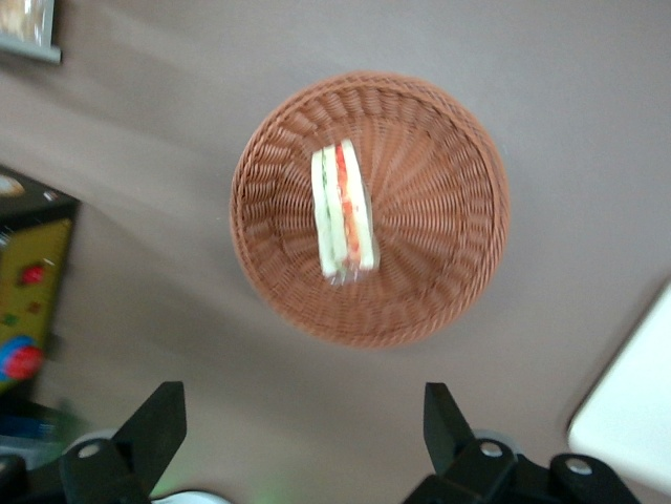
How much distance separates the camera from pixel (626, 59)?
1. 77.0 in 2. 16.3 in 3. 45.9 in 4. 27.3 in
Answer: 2
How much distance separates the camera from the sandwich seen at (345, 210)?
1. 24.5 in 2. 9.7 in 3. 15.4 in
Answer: 3
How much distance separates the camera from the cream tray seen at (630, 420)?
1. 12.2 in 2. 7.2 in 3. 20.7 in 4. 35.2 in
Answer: 3
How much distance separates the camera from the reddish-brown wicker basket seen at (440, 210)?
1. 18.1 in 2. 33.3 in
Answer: 1
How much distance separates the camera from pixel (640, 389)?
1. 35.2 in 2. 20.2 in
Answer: 2
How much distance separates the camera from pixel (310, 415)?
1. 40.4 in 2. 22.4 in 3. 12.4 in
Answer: 2
